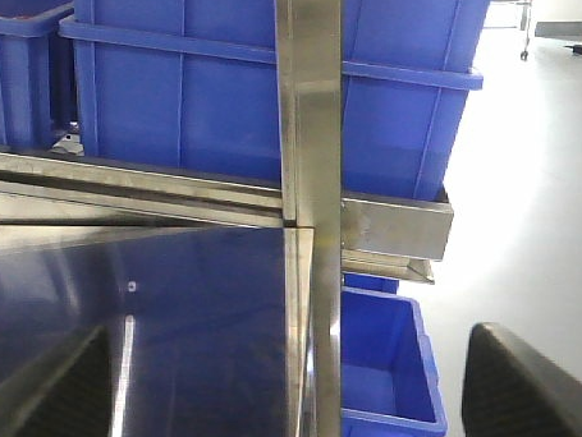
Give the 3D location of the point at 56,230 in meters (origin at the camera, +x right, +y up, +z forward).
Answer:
(-0.267, -0.014, 0.724)

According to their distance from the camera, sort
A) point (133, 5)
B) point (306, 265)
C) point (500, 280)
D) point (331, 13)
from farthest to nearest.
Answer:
point (500, 280) → point (133, 5) → point (306, 265) → point (331, 13)

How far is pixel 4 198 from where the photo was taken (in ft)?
2.43

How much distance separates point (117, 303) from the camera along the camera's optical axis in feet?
1.94

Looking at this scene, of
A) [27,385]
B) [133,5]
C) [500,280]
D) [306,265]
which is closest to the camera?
[27,385]

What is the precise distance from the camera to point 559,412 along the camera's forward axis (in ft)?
0.28

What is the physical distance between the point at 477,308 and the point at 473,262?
0.30m

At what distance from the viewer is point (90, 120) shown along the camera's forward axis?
0.78 metres

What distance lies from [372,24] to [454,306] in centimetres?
156.5

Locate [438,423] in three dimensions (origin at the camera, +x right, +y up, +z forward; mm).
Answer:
(250, -349, 1085)

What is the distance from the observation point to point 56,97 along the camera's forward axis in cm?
80.3

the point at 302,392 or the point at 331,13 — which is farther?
the point at 331,13

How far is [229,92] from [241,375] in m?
0.37

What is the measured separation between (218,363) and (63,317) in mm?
160

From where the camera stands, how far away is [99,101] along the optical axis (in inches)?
30.04

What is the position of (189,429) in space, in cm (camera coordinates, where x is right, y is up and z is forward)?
(-7.1, -14.9, 44.6)

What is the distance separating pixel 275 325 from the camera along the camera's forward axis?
557 millimetres

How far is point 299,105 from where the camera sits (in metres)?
0.65

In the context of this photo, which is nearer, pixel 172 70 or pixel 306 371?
pixel 306 371

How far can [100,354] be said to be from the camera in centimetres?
11.5

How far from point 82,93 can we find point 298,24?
0.992 feet

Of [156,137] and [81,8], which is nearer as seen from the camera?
[81,8]

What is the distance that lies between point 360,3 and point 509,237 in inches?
79.31
